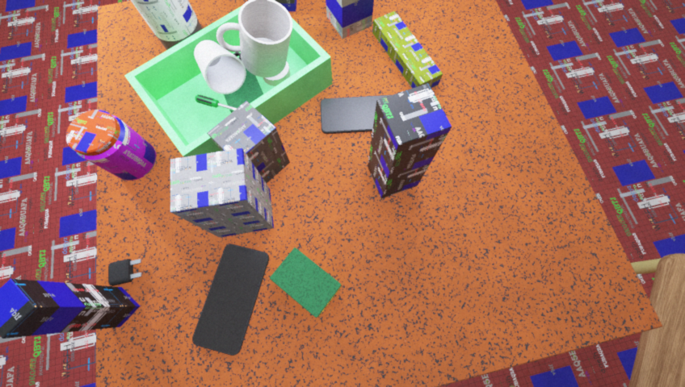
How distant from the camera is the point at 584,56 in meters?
1.411

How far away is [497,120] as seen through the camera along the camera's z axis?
618 millimetres

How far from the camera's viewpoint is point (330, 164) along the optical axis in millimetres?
595

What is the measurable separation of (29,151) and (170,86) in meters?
1.129

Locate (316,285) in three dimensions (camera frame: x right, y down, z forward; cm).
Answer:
(-3.9, 13.8, 49.5)

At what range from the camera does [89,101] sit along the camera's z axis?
1377mm

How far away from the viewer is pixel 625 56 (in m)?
1.407

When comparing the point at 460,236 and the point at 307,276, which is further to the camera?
the point at 460,236

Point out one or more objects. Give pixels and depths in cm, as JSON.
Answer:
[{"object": "jar", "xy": [111, 145], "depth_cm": 49.7}, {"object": "box", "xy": [220, 193], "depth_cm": 40.8}, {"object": "cup", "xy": [221, 68], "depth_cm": 61.4}]

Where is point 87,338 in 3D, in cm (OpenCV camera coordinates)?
(-83.8, 47.7, 108.3)

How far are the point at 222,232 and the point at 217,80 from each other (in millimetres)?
280

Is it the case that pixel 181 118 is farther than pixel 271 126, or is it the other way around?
pixel 181 118

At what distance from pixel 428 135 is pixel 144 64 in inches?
20.26

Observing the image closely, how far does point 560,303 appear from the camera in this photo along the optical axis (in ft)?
1.684

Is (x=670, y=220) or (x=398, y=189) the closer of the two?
(x=398, y=189)

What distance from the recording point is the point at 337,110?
622 millimetres

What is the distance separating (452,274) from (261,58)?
1.569 feet

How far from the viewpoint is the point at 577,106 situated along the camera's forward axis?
52.45 inches
